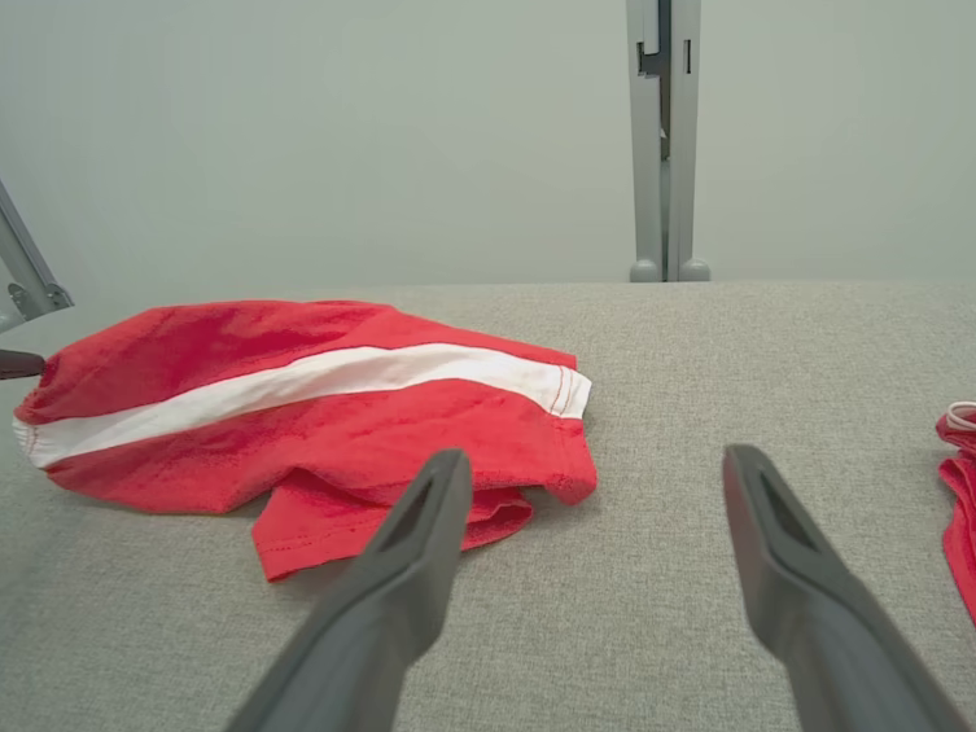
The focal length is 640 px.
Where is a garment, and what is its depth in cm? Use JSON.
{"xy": [218, 402], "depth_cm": 32.6}
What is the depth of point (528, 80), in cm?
78.6
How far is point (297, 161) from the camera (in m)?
0.89
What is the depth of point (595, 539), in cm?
29.1
